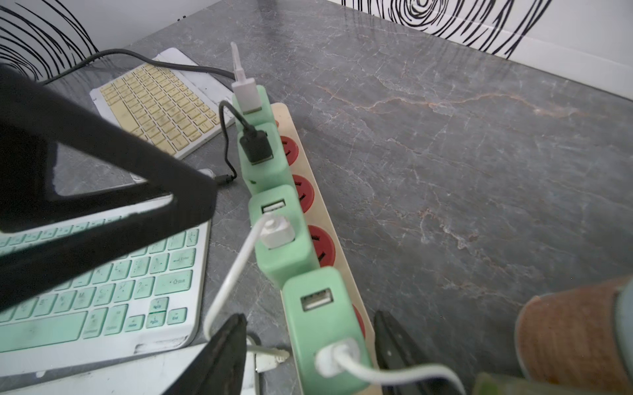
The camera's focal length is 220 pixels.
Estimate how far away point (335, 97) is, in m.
0.269
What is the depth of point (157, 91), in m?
0.323
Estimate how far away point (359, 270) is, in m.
0.165
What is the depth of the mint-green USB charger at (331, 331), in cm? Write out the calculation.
Actual size: about 2.5 cm
Edge pixels: (291, 342), (359, 325)
Apparent size = sqrt((359 - 291)^2 + (342 - 325)^2) = 70 px
Distance = focal length * actual size / apparent size = 220 * 2.5 / 70 = 7.9 cm
